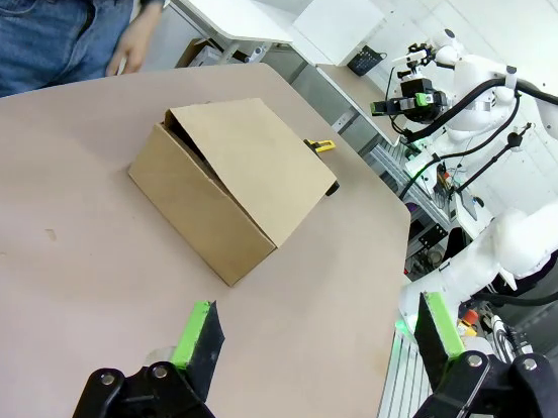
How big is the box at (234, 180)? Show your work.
Physical size ≈ 19.1 cm
Edges: (168, 111), (287, 236)
Size in pixels = √((287 - 168)² + (236 - 111)²) = 173 px
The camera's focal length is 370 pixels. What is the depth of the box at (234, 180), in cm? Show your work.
Depth = focal length · physical size / size in pixels = 370 · 19.1 / 173 = 40.8 cm
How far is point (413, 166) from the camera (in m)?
1.935
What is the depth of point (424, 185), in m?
1.871
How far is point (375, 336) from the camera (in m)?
0.515
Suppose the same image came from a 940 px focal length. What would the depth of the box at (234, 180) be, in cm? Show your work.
Depth = focal length · physical size / size in pixels = 940 · 19.1 / 173 = 103.8 cm
